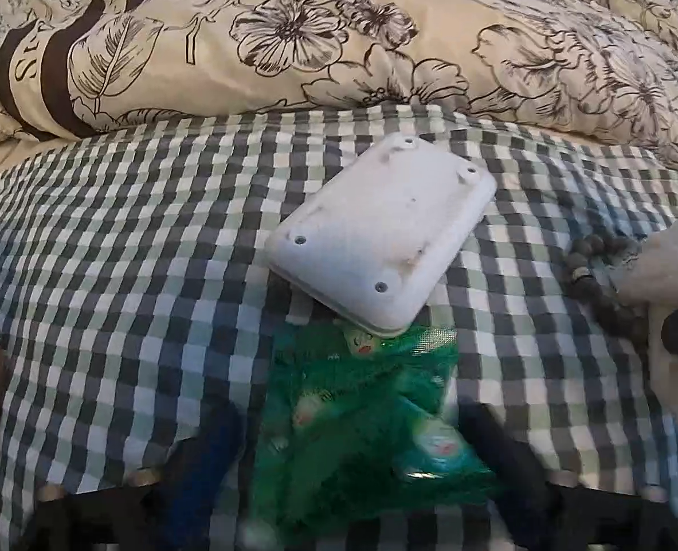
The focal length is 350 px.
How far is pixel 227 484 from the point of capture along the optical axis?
9.4 cm

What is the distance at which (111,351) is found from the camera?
121mm

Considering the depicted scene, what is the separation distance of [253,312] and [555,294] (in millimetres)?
129

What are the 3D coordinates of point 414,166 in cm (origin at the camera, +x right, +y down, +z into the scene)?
(3.4, -5.1, 15.7)

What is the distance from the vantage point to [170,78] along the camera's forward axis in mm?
187

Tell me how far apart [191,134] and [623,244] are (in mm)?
271

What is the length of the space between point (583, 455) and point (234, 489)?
124mm

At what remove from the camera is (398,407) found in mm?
81

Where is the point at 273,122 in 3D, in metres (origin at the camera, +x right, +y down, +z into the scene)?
(-0.042, -0.097, 0.206)

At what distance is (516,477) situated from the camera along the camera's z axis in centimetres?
6.6

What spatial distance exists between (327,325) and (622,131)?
10.57 inches

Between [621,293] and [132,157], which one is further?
[132,157]

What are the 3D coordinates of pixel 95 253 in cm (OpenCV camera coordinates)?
(-12.6, -1.5, 15.2)

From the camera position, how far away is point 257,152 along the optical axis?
190mm

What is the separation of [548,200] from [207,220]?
6.97 inches

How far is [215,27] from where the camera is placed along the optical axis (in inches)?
7.06

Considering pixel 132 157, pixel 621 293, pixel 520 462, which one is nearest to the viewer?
pixel 520 462

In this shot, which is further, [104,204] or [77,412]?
[104,204]

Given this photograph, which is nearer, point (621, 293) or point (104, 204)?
point (621, 293)

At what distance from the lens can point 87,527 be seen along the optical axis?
0.158 ft

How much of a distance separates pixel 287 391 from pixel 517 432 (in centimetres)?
8.1

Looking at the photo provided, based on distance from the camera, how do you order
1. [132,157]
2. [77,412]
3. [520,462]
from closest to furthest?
1. [520,462]
2. [77,412]
3. [132,157]

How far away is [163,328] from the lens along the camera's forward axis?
127 millimetres
